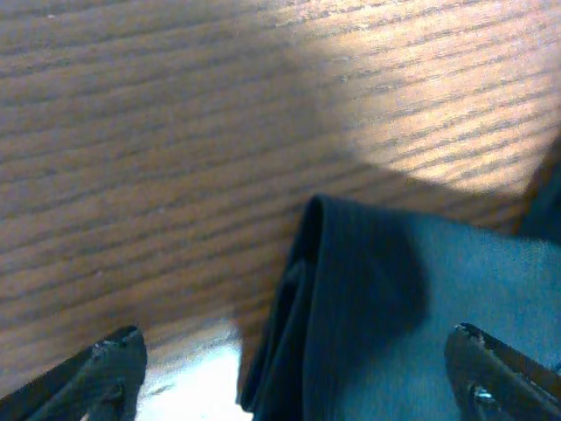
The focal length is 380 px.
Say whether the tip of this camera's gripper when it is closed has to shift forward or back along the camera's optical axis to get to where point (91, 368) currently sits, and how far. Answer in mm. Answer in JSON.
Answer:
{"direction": "back", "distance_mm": 22}

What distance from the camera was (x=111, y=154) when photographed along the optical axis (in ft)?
0.318

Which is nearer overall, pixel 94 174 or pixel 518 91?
pixel 94 174

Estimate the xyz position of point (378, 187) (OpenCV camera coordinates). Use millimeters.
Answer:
(30, -7, 115)

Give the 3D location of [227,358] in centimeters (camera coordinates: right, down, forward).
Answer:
(-1.5, 4.2, 10.7)

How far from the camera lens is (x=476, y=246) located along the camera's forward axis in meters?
0.112

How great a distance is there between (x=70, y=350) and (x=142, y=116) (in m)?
0.062

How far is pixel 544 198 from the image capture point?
0.128m

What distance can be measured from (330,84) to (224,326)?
7.5cm

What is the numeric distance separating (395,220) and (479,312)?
0.041 metres

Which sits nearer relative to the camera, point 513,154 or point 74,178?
point 74,178

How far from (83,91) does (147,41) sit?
0.80 inches

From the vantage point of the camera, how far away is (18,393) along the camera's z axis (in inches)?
2.46

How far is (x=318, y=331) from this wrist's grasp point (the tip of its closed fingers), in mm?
8

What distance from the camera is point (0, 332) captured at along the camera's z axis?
0.306 feet

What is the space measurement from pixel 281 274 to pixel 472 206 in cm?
6.9

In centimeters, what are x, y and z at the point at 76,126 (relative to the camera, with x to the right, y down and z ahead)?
(-5.0, -2.0, 9.5)

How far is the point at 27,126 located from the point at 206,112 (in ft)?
0.138

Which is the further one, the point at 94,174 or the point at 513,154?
the point at 513,154

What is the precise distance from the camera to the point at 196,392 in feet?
0.346

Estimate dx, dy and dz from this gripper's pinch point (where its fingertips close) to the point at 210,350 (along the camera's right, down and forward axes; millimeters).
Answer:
(-23, 5, 11)

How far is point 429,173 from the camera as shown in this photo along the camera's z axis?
0.120m

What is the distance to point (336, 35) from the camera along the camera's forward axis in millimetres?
110

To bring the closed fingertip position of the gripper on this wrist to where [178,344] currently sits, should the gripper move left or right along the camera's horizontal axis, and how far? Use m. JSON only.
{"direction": "left", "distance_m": 0.031}

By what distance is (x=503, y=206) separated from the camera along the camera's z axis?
127mm
